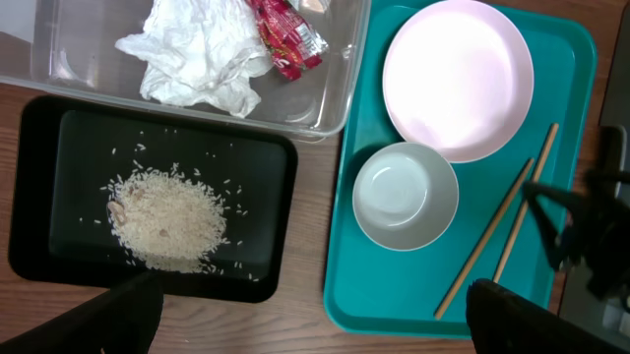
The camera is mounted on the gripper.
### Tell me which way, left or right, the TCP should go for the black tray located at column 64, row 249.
left

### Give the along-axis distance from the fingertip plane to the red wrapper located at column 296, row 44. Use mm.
298mm

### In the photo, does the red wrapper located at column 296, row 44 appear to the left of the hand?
yes

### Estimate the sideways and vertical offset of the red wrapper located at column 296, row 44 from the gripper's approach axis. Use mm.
21mm left, 50mm up

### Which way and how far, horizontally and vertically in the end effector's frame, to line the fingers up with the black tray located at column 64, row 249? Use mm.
287mm left, 159mm down

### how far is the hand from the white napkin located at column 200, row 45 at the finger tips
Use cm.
31.4cm

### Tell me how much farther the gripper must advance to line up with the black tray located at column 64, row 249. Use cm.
21.6cm

